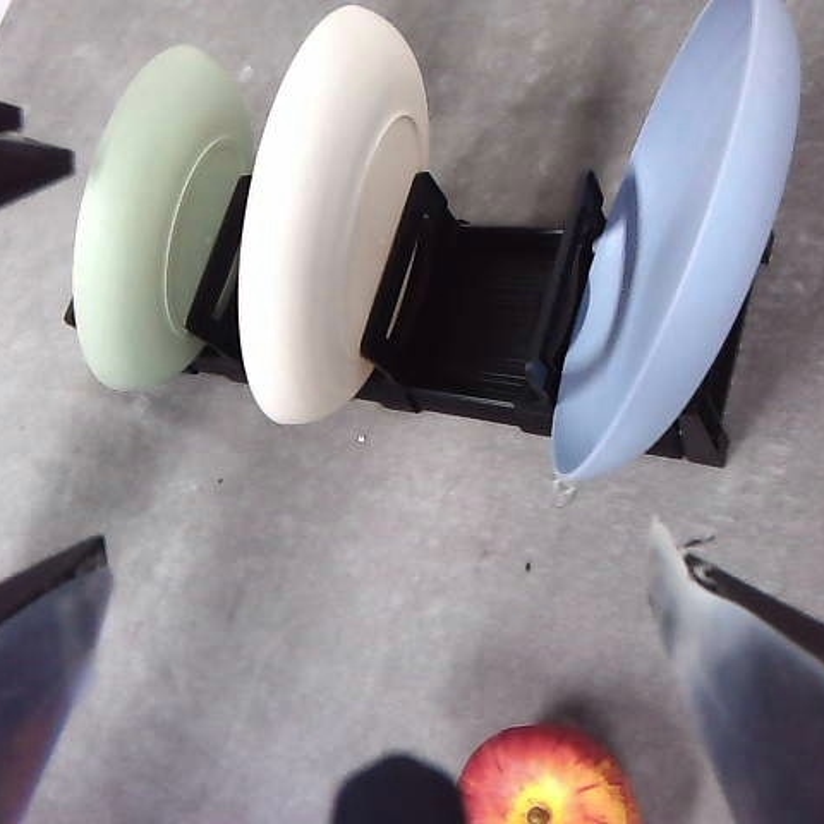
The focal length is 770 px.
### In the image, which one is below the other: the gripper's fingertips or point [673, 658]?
point [673, 658]

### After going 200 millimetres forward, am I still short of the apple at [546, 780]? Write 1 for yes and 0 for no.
0

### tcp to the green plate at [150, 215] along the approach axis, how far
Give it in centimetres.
28.1 centimetres

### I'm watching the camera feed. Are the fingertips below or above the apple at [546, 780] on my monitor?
above

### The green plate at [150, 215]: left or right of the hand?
left

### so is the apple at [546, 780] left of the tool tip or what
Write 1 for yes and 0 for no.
0

